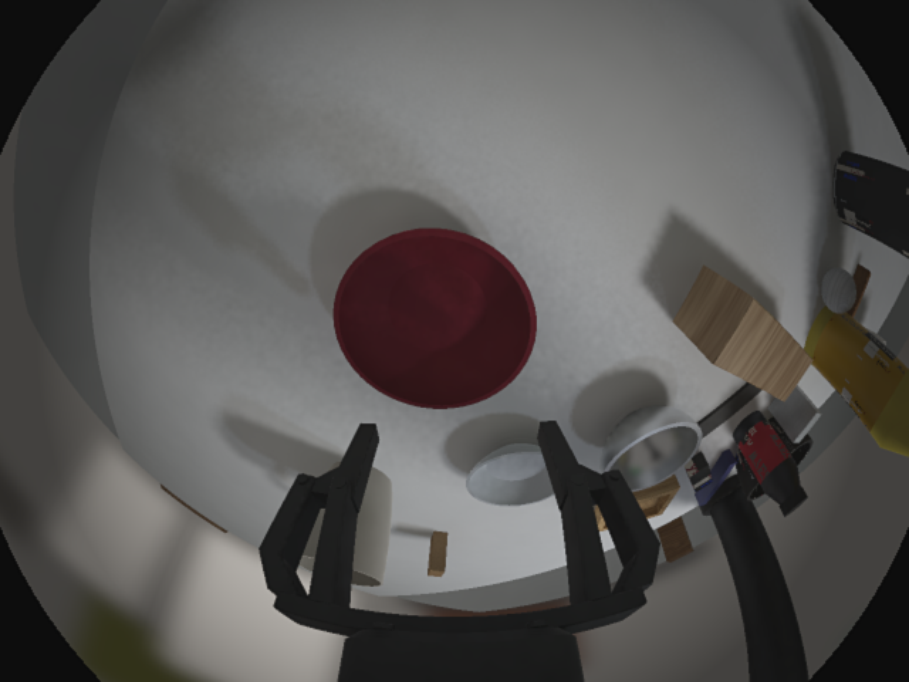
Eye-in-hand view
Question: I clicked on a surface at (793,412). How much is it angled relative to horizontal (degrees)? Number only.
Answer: 90

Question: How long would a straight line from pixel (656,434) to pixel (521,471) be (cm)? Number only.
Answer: 11.9

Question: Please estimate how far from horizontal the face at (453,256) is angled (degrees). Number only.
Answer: 34

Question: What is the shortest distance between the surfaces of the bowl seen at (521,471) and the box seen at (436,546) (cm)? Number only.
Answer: 13.0

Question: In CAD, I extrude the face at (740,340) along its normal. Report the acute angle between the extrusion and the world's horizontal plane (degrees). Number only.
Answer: 90

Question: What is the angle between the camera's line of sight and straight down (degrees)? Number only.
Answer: 32

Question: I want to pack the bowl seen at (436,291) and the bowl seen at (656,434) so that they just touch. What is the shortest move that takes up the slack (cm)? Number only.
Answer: 9.3

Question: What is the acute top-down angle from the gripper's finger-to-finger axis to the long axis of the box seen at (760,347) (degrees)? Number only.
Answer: 18

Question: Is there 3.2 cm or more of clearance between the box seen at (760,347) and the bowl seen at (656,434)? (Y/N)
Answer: Y.

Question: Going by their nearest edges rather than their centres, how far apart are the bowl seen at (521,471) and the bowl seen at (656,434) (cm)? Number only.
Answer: 2.1

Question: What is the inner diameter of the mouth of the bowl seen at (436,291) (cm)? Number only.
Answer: 9.0

